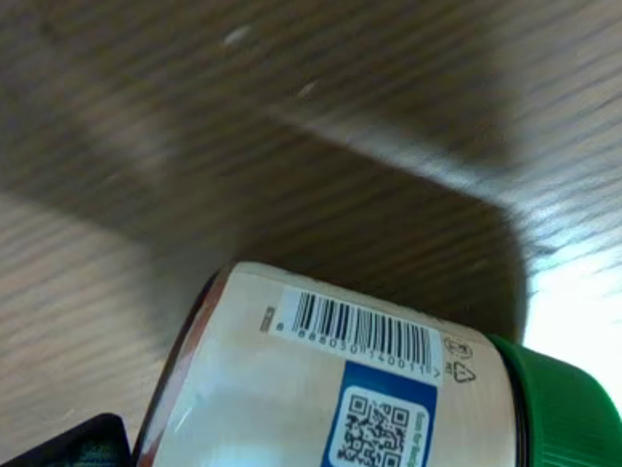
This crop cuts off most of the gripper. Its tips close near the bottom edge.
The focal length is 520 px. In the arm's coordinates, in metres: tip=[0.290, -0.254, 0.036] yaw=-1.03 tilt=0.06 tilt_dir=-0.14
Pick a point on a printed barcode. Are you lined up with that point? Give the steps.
Printed barcode: at (395, 345)
Spot straight below the gripper: (371, 444)
Offset right in the picture ~ 0.004 m
Offset up in the picture ~ 0.019 m
Picture right, in the arm's axes = (cos(yaw), sin(yaw)) = (cos(-1.03), sin(-1.03)) = (0.515, -0.857)
Picture up, in the arm's axes = (-sin(yaw), cos(yaw)) = (0.857, 0.515)
Move = offset right * picture right + offset up * picture up = 0.004 * (0.515, -0.857) + 0.019 * (0.857, 0.515) = (0.018, 0.006) m
Target = tip + move = (0.290, -0.254) + (0.018, 0.006) = (0.308, -0.248) m
Distance to move = sqrt(0.018**2 + 0.006**2) = 0.019 m
Lined up (within 0.02 m)? 0.019 < 0.02, so yes
